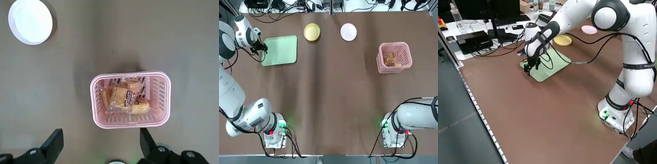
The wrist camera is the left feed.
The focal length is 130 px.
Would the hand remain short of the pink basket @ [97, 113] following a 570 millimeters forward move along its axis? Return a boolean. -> False
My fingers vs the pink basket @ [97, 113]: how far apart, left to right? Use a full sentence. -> Taken left-right from the claw, the pink basket @ [97, 113] is located 38 millimeters left.
